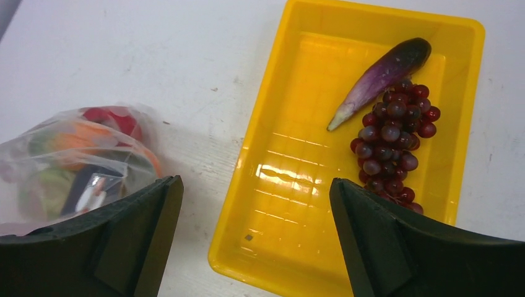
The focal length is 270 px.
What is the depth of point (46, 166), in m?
0.265
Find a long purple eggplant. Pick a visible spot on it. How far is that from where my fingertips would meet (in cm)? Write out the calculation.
Where the fingertips would meet: pixel (255, 181), depth ≈ 14.9 cm
Long purple eggplant: pixel (403, 60), depth ≈ 34.4 cm
Ahead = object depth - fingertip depth = 34.4 - 14.9 = 19.5 cm
Right of the fingertips ≈ 18.8 cm
Down from the fingertips ≈ -13.2 cm
Total distance = √(ahead² + right² + down²) = √(19.5² + 18.8² + (-13.2)²) = 30.1 cm
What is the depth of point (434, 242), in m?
0.061
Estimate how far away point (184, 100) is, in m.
0.425
